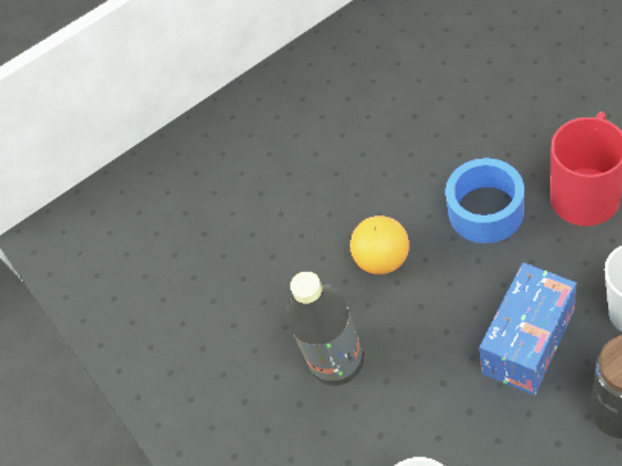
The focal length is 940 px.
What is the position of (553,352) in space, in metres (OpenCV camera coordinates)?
(0.280, 0.138, 1.058)

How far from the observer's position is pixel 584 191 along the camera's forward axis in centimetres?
108.8

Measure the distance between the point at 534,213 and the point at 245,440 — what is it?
1.487 feet

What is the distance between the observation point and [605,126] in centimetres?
110.3

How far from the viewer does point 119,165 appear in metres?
1.351

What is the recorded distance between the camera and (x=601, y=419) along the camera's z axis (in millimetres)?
978

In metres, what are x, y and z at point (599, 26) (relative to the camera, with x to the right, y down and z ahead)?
(0.417, -0.299, 1.319)

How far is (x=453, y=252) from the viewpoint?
3.827 ft

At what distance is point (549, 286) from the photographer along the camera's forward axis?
3.394ft

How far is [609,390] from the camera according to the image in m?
0.909

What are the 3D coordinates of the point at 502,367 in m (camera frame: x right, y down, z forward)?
(0.212, 0.150, 1.026)

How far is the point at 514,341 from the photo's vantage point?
1.008m

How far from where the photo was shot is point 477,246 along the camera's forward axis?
45.83 inches
